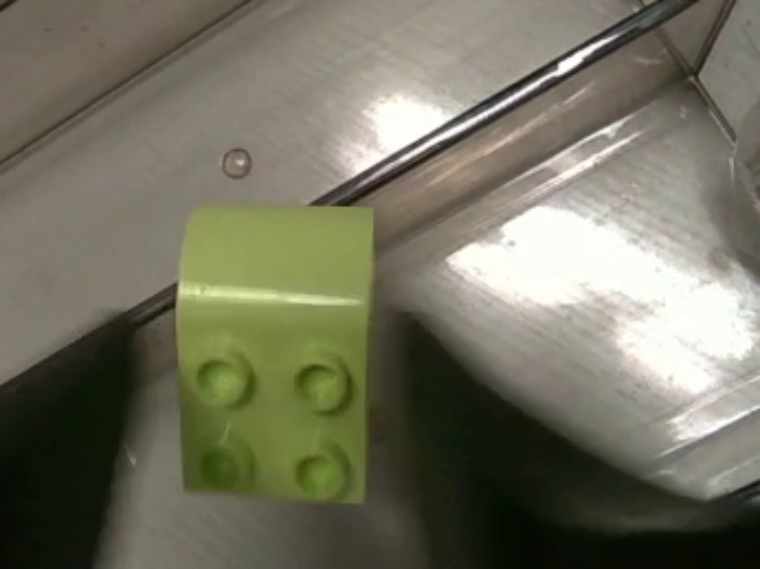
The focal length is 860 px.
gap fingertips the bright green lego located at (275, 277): 0.022 m
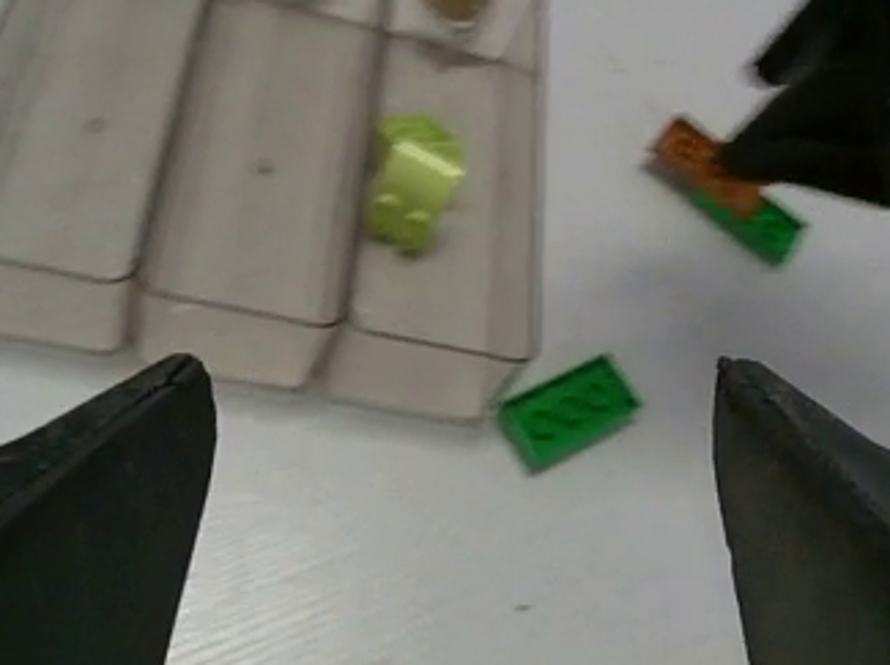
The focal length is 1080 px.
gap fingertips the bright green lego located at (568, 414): 0.339 m
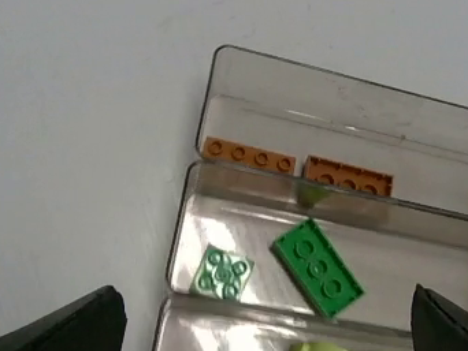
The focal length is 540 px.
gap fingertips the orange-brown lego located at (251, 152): 0.233 m
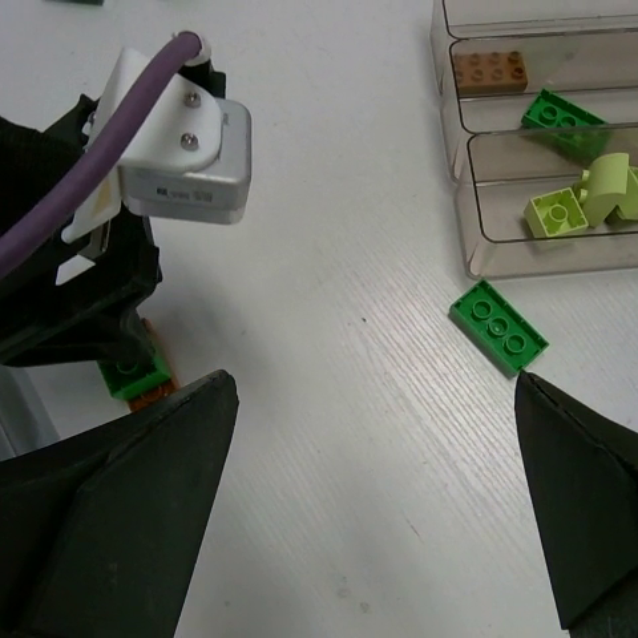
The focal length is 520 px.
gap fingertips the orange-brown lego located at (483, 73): 0.344 m
